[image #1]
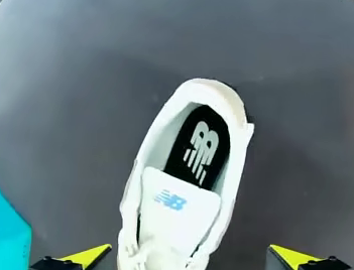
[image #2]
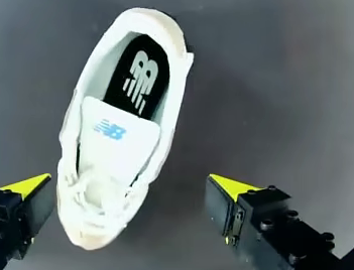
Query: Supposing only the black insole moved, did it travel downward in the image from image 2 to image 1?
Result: yes
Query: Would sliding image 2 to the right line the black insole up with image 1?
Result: yes
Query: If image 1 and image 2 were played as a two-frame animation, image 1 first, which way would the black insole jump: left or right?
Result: left
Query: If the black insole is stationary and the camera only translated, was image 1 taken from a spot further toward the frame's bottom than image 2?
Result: no
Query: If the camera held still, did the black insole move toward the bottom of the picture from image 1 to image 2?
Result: no
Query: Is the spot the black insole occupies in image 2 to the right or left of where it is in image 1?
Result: left
